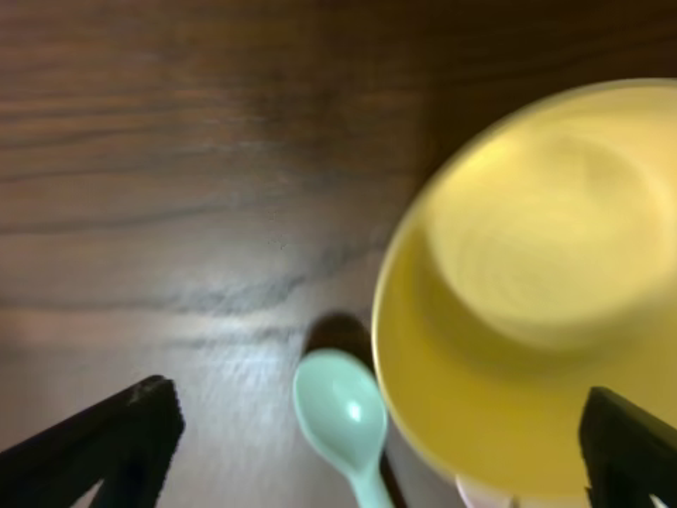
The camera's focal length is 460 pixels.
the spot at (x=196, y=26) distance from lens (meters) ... 0.134
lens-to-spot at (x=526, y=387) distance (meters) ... 0.156
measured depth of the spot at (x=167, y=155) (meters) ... 0.147
